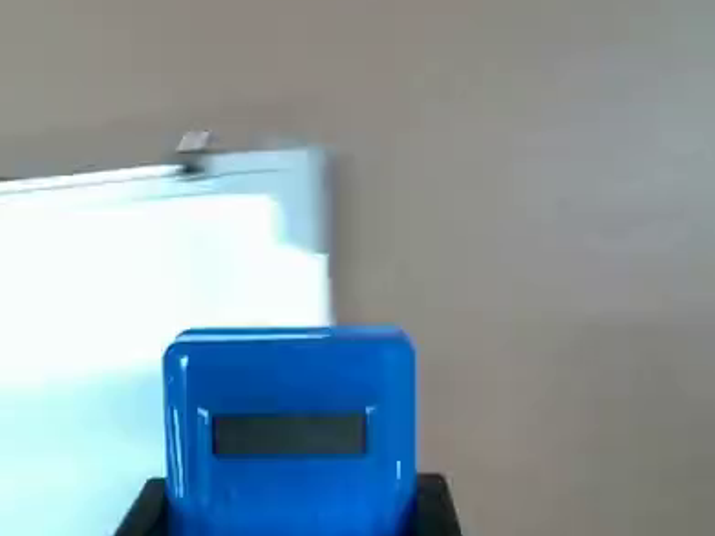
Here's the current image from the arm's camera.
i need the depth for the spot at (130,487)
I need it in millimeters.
It's about 320 mm away.

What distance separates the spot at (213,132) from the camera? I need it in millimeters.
Maybe 327 mm.

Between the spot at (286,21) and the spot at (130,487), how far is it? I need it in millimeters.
225 mm or so.

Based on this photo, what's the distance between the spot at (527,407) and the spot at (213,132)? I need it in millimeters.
187 mm

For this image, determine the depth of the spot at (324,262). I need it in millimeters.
About 313 mm from the camera.

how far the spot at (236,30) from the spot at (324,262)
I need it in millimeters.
About 117 mm apart.

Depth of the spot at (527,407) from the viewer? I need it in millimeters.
That's 308 mm.

